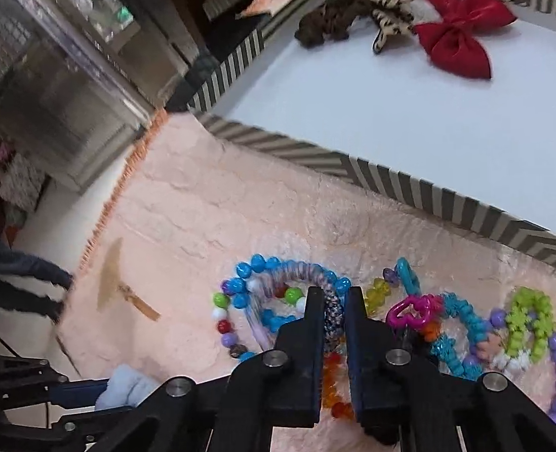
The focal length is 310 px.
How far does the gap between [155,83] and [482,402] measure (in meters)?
2.25

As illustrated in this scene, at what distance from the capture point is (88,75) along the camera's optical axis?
4.935 ft

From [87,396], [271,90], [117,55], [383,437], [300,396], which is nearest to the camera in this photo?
[300,396]

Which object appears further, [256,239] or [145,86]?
[145,86]

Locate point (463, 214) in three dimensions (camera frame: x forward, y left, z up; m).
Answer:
(0.126, -0.085, 0.005)

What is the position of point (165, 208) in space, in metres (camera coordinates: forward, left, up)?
(0.250, 0.094, 0.014)

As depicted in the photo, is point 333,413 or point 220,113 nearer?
point 333,413

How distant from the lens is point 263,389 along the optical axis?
0.234 ft

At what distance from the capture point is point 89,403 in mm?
158

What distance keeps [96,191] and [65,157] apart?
1.234 ft

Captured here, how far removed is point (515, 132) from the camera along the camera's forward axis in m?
0.14

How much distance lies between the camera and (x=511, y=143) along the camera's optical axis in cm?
14.4

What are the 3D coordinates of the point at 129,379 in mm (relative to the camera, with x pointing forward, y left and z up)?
(168, 99, -98)

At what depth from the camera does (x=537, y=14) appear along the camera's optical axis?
0.492 ft

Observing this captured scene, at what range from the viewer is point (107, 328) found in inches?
9.05

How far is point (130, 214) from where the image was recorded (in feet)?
0.88

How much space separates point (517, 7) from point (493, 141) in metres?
0.16

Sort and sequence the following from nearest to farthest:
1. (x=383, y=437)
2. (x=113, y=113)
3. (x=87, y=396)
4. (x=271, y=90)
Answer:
(x=383, y=437) < (x=87, y=396) < (x=271, y=90) < (x=113, y=113)

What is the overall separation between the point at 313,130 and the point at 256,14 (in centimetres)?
22.3

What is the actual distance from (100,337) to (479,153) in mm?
319

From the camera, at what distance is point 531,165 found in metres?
0.13

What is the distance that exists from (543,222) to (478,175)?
0.05 metres
